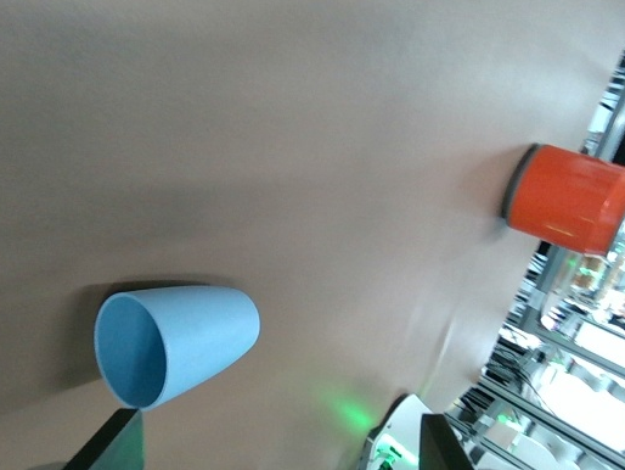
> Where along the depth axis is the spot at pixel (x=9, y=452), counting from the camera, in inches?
About 12.2 in from the camera.
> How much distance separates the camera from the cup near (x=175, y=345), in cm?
Approximately 29.9 cm.
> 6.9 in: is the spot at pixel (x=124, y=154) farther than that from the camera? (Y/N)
Y
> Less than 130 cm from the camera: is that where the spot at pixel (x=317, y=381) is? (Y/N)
Y
